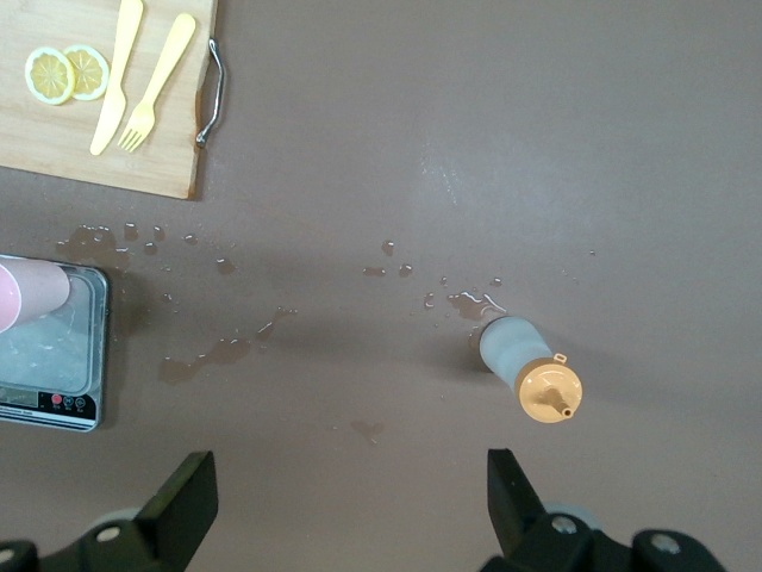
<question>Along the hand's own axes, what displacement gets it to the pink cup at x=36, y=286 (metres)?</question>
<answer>0.334m left, 0.027m up, 0.300m forward.</answer>
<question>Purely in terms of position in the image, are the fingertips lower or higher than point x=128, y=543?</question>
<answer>Higher.</answer>
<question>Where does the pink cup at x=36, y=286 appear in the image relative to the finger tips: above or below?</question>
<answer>Above.</answer>
